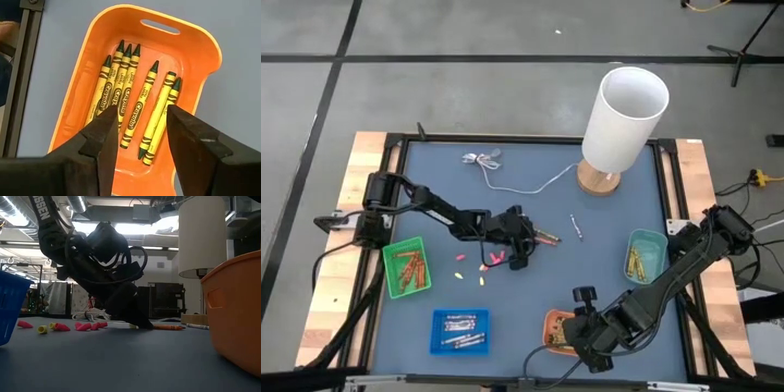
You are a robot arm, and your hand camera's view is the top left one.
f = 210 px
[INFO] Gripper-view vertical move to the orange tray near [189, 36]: up
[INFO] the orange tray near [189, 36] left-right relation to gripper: right
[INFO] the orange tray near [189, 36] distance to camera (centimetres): 17
